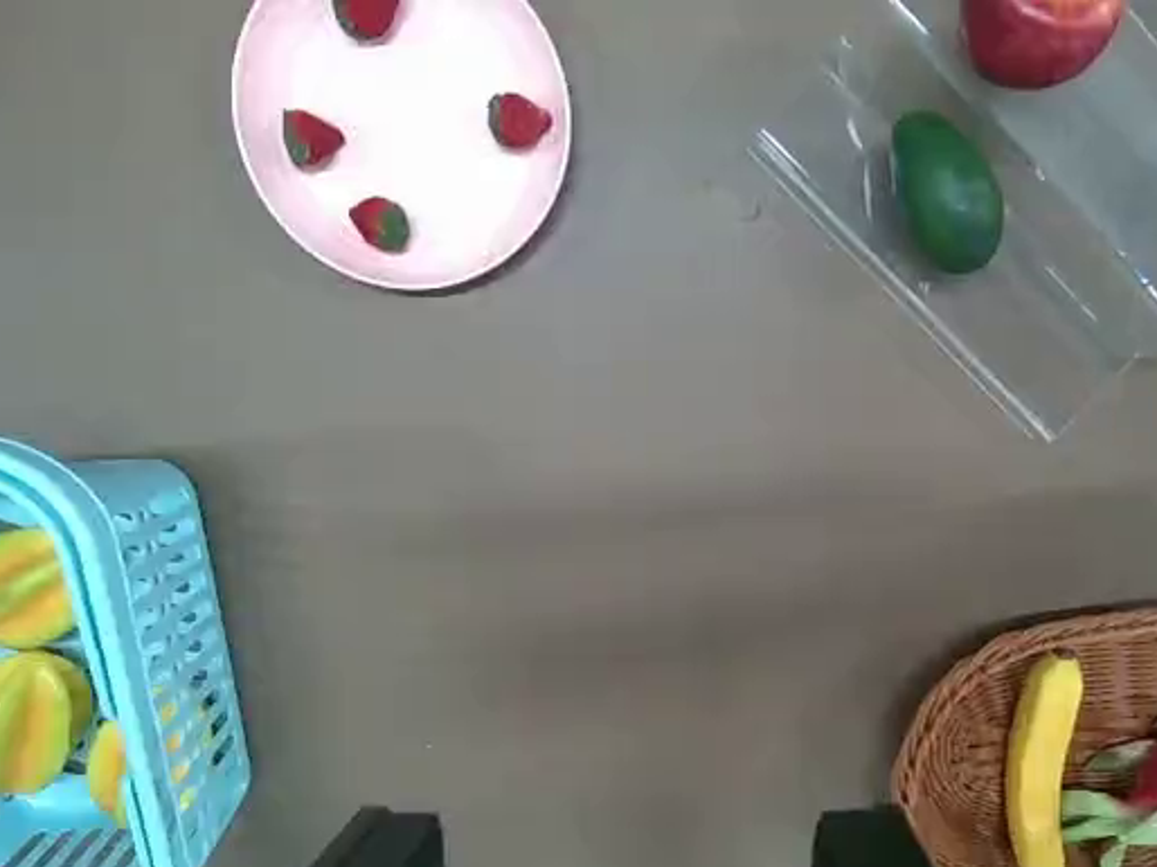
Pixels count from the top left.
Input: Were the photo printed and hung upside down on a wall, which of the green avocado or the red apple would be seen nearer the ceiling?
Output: the green avocado
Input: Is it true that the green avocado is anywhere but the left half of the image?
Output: yes
